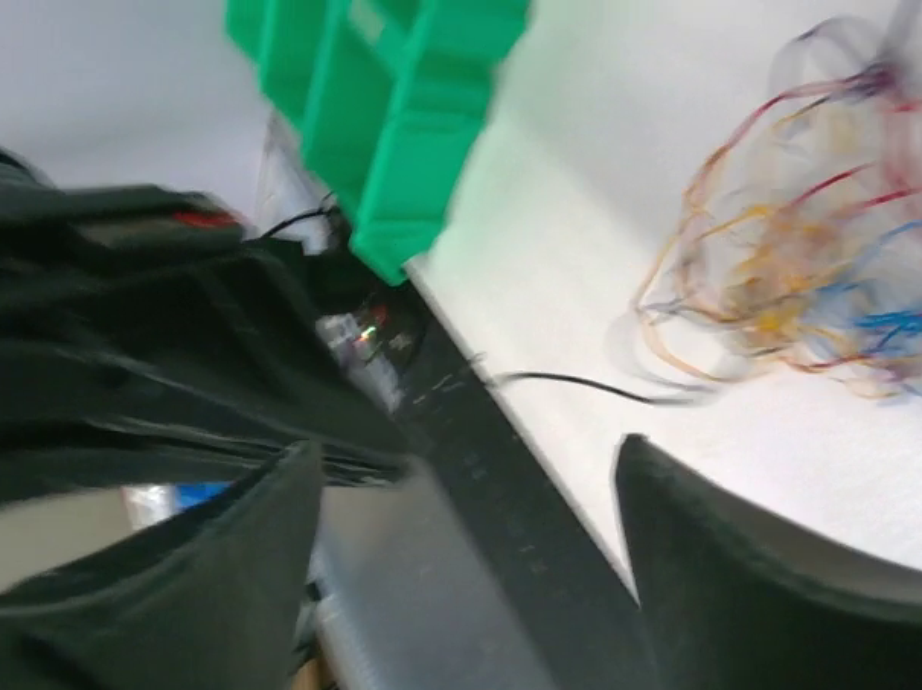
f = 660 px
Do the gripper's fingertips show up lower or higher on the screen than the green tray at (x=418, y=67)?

lower

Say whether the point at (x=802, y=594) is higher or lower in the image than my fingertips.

lower

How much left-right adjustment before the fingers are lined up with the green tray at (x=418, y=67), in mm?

35 mm left

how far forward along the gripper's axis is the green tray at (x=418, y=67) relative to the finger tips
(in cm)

33.0 cm

